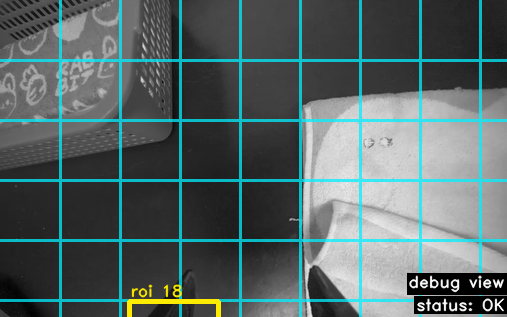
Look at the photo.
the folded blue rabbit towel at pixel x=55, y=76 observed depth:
22.3 cm.
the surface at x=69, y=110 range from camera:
20.7 cm.
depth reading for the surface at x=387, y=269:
15.5 cm.
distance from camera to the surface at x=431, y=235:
15.3 cm.
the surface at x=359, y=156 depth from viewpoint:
17.3 cm.
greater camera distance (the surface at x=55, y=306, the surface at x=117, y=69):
The surface at x=55, y=306.
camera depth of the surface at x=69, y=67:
22.1 cm.
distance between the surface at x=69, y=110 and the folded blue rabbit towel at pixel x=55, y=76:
5.9 cm.
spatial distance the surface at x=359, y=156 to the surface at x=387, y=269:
9.6 cm.
